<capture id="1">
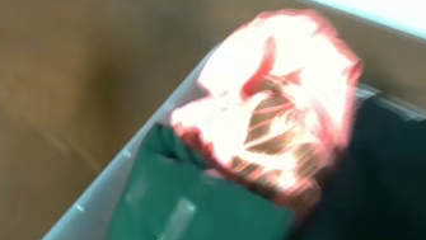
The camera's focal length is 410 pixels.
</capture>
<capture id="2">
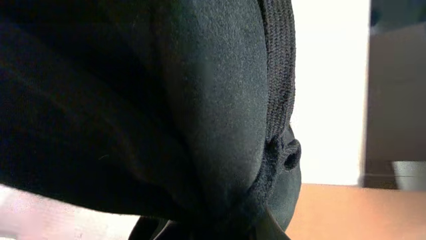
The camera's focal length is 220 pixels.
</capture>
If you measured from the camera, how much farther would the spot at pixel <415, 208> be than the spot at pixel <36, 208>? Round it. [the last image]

~23 inches

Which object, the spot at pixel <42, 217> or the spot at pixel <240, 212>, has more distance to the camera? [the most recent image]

The spot at pixel <42, 217>

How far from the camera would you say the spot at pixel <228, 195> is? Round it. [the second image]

~3 inches

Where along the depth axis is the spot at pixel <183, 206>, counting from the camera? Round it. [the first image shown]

~10 inches

